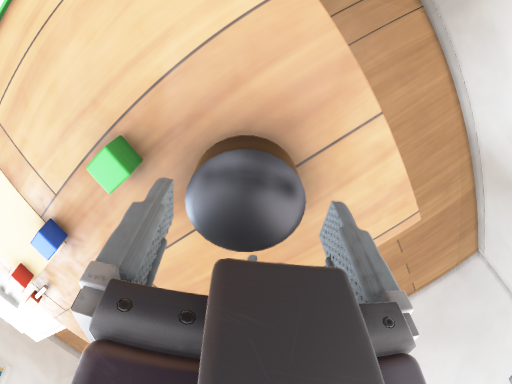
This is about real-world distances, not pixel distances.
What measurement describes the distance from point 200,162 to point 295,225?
86 mm

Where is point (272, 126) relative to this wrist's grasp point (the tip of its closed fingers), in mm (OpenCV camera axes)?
(16, -60, 36)

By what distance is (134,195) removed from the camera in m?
0.22

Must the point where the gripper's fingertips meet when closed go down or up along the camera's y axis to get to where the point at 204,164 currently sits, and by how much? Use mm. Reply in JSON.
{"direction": "up", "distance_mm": 29}

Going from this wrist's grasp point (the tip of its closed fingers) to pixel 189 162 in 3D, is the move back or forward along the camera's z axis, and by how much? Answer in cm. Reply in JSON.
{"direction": "forward", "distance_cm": 4.9}

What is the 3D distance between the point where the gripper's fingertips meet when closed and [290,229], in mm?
53

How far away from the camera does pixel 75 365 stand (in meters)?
2.00

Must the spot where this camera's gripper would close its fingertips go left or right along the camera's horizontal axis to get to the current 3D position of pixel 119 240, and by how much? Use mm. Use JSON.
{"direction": "left", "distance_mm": 52}

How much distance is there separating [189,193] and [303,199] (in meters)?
0.08

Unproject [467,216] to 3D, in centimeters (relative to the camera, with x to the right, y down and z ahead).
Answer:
(133.5, 15.5, 126.1)

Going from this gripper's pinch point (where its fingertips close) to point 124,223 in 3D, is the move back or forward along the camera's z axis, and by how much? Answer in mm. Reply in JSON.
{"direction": "back", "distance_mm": 54}

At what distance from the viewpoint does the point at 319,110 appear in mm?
188

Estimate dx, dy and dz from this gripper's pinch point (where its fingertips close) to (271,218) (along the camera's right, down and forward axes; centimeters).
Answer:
(1.4, 0.9, 3.4)

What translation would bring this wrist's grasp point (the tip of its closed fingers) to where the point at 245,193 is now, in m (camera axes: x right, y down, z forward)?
(-0.004, -0.010, 0.023)

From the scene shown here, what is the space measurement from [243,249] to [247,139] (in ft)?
0.29

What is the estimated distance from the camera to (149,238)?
10.1cm

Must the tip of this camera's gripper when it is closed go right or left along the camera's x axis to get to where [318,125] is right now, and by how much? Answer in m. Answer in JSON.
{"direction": "right", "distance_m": 0.051}

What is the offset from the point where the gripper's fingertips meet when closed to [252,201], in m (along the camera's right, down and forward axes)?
(0.000, -0.004, 0.026)

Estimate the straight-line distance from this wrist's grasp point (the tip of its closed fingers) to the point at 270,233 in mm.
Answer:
48

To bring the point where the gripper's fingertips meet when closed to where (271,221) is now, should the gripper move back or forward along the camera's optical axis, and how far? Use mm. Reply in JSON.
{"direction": "forward", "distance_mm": 35}
